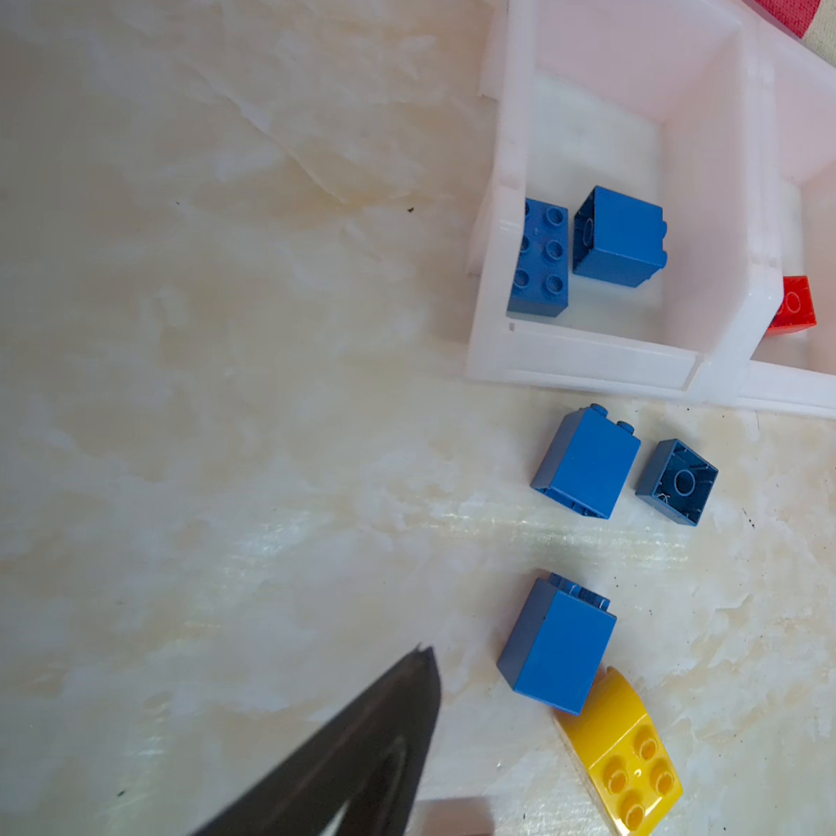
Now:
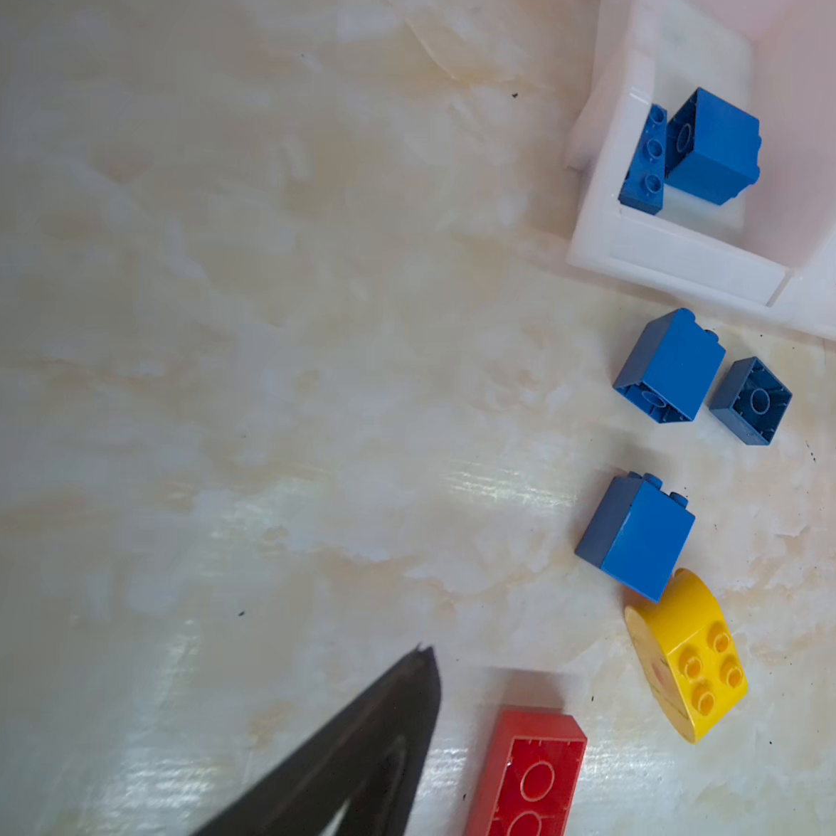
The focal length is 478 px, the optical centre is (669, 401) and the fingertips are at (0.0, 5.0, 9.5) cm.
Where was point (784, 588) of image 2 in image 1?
[729, 663]
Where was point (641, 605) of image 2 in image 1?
[563, 717]
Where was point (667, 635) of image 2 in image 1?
[589, 748]
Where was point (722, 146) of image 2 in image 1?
[623, 239]
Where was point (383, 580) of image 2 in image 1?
[282, 729]
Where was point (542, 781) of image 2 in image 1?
out of view
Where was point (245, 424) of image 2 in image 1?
[121, 589]
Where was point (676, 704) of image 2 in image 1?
[609, 817]
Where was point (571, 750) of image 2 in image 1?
out of view
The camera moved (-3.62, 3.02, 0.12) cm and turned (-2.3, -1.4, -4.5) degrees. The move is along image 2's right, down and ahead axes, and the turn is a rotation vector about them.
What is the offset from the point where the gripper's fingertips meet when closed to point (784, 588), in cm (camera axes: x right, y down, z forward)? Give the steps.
Match in image 1: (729, 663)
Lens distortion: small
With the camera's turn undone = (729, 663) rotated by (2.3, 1.4, 4.5) degrees = (720, 644)
Shift in x = 720 − 784 = -64 px
Pixels from centre = 720 − 669 = 51 px
Depth = (focal length × move right − pixels from centre × move ahead) ÷ shift = (478 × (-3.62) − 51 × 0.12) ÷ (-64) = (-1730.36 − 6.12) ÷ (-64) = -1736.48 ÷ (-64) = 27.1 cm
Right of the camera ≈ 6.5 cm
Down from the camera ≈ 9.9 cm
Offset = (right, down, depth) − fingertips = (6.5, 9.9, 27.1) − (0.0, 5.0, 9.5) = (6.5, 4.9, 17.6) cm
Would the fingertips close on that exact spot? no
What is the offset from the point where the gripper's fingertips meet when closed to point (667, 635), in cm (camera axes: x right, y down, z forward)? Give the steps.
Match in image 1: (589, 748)
Lens distortion: small
With the camera's turn undone = (589, 748) rotated by (2.3, 1.4, 4.5) degrees = (578, 712)
Shift in x = 578 − 667 = -89 px
Pixels from centre = 578 − 669 = -91 px
Depth = (focal length × move right − pixels from centre × move ahead) ÷ shift = (478 × (-3.62) − (-91) × 0.12) ÷ (-89) = (-1730.36 − (-10.92)) ÷ (-89) = -1719.44 ÷ (-89) = 19.3 cm
Right of the camera ≈ -0.1 cm
Down from the camera ≈ 8.9 cm
Offset = (right, down, depth) − fingertips = (-0.1, 8.9, 19.3) − (0.0, 5.0, 9.5) = (-0.1, 3.9, 9.8) cm
Would the fingertips close on that exact spot? no
